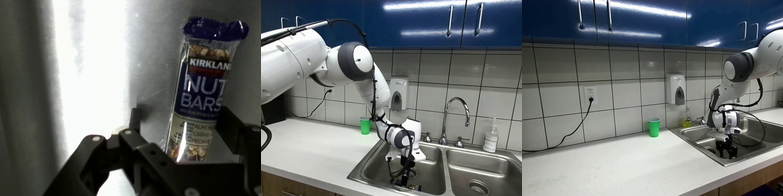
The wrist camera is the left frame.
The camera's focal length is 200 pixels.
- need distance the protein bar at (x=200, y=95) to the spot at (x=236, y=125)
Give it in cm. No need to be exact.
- Best guess: 3 cm.
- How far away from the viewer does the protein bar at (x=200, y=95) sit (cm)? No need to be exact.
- Depth: 14 cm.
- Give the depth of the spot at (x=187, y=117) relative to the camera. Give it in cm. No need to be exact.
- Maybe 15 cm.
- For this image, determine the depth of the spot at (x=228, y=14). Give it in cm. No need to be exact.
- It's about 14 cm away.
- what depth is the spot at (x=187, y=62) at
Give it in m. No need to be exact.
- That's 0.14 m.
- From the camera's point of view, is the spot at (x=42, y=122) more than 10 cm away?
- Yes.
